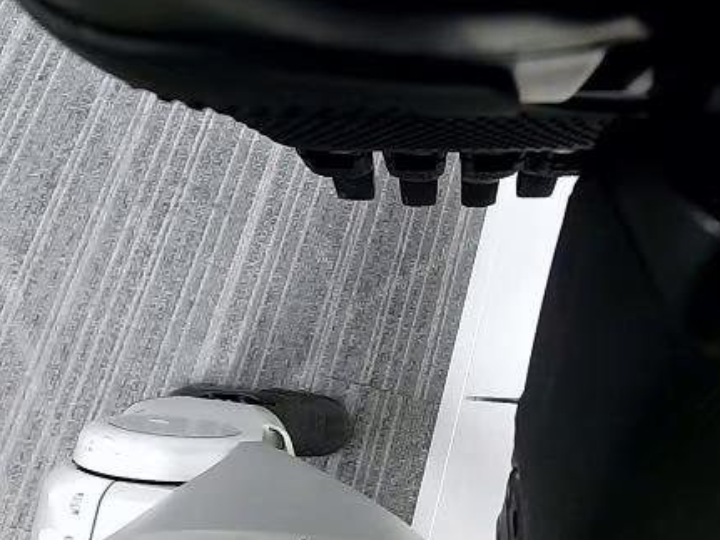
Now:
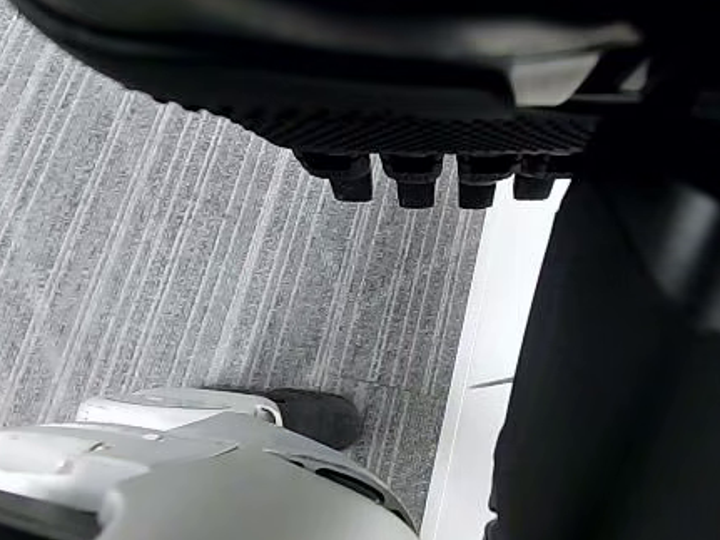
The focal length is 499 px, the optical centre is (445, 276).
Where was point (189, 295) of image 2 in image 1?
[175, 287]
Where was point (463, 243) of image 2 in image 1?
[462, 243]
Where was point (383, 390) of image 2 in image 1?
[375, 393]
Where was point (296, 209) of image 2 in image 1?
[290, 202]
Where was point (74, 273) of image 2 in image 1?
[50, 259]
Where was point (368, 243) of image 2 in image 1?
[364, 240]
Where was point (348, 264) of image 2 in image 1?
[343, 262]
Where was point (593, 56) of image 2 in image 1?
on the gripper
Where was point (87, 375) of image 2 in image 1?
[63, 368]
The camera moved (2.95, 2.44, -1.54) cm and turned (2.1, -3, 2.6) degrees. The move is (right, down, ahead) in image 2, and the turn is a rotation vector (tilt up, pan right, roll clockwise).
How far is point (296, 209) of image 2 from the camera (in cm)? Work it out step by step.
Same point in image 1: (290, 202)
Lens distortion: small
Corrected for the turn = (290, 202) rotated by (-2.1, 3, -2.6) degrees = (316, 228)
Parallax in x = 316 - 296 = 20 px
Pixels from centre = 316 - 445 = -129 px
Depth = (focal length * move right - pixels from centre * move ahead) / parallax = (499 * 2.95 - (-129) * (-1.54)) / 20 = (1472.05 - 198.66) / 20 = 1273.39 / 20 = 63.7 cm
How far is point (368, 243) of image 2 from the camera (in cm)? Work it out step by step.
Same point in image 1: (364, 240)
Lens distortion: small
Corrected for the turn = (364, 240) rotated by (-2.1, 3, -2.6) degrees = (390, 262)
Parallax in x = 390 - 368 = 22 px
Pixels from centre = 390 - 445 = -55 px
Depth = (focal length * move right - pixels from centre * move ahead) / parallax = (499 * 2.95 - (-55) * (-1.54)) / 22 = (1472.05 - 84.7) / 22 = 1387.35 / 22 = 63.1 cm
